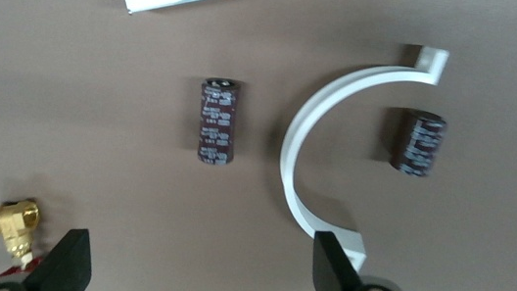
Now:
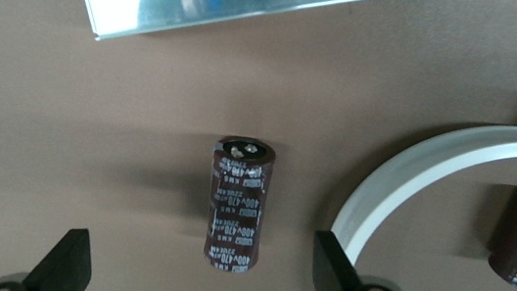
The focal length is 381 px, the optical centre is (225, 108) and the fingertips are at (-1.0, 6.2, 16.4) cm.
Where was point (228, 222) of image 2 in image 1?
[211, 129]
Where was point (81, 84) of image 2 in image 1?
[116, 46]
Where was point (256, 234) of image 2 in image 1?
[230, 138]
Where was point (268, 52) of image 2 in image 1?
[234, 20]
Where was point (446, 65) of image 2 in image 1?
[346, 27]
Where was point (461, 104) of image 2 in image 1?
[360, 52]
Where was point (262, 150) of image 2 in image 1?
[232, 84]
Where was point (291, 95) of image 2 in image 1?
[250, 49]
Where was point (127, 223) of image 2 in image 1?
[147, 142]
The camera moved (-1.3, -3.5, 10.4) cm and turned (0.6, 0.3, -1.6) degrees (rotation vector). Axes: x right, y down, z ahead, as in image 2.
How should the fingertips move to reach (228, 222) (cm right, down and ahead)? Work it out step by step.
Match in image 1: (211, 129)
Lens distortion: small
Without the rotation = (211, 129) rotated by (-0.6, -0.3, 1.6) degrees = (208, 133)
Parallax in y = 133 − 222 = -89 px
Pixels from centre = 133 − 108 = 25 px
Depth = (focal length × move down − pixels from centre × move ahead) ÷ parallax = (381 × (-3.5) − 25 × 10.4) ÷ (-89) = (-1333.5 − 260) ÷ (-89) = -1593.5 ÷ (-89) = 17.9 cm
Right of the camera = (x − centre x) × depth ÷ focal length = (228 − 225) × 17.9 ÷ 381 = 0.1 cm
Down from the camera = (y − centre y) × depth ÷ focal length = (222 − 108) × 17.9 ÷ 381 = 5.4 cm
Offset = (right, down, depth) − fingertips = (0.1, 5.4, 17.9) − (-1.0, 6.2, 16.4) = (1.1, -0.8, 1.5) cm
Would closing now pinch that exact spot? no
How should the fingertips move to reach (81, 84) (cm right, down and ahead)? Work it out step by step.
Match in image 1: (116, 46)
Lens distortion: small
Without the rotation = (116, 46) rotated by (-0.6, -0.3, 1.6) degrees = (116, 47)
Parallax in y = 47 − 84 = -37 px
Pixels from centre = 47 − 108 = -61 px
Depth = (focal length × move down − pixels from centre × move ahead) ÷ parallax = (381 × (-3.5) − (-61) × 10.4) ÷ (-37) = (-1333.5 − (-634.4)) ÷ (-37) = -699.1 ÷ (-37) = 18.9 cm
Right of the camera = (x − centre x) × depth ÷ focal length = (81 − 225) × 18.9 ÷ 381 = -7.1 cm
Down from the camera = (y − centre y) × depth ÷ focal length = (84 − 108) × 18.9 ÷ 381 = -1.2 cm
Offset = (right, down, depth) − fingertips = (-7.1, -1.2, 18.9) − (-1.0, 6.2, 16.4) = (-6.1, -7.4, 2.5) cm
Would closing now pinch that exact spot? no
